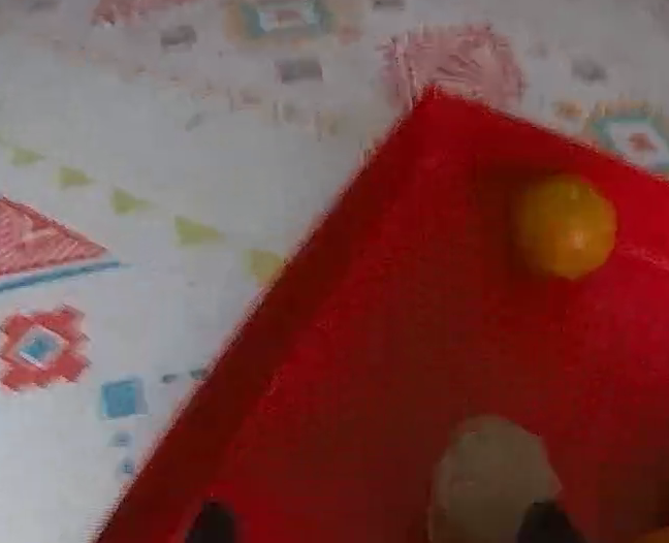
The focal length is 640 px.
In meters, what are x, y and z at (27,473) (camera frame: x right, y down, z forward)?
(-0.086, 0.053, 0.155)

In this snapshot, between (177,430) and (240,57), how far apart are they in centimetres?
20.7

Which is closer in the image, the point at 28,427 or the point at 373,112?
the point at 28,427

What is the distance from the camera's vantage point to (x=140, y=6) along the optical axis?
32.4 centimetres

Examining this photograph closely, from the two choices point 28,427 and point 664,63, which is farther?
point 664,63

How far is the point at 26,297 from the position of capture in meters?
0.19

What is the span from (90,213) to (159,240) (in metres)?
0.03

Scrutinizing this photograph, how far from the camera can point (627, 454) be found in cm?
15.8

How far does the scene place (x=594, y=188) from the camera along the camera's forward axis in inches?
7.34

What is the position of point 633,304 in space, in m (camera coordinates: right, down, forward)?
(0.098, 0.009, 0.193)

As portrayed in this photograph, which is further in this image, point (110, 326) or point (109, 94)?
point (109, 94)

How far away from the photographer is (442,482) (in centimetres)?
13.0

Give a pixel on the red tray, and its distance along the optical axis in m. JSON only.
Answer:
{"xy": [343, 316], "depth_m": 0.186}

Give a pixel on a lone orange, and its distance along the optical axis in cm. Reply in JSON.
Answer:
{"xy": [565, 225], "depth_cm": 18.1}

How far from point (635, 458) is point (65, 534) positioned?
0.16 m

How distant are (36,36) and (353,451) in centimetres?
28.8

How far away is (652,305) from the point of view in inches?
7.58

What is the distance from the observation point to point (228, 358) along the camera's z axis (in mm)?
141

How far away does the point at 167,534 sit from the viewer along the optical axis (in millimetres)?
137
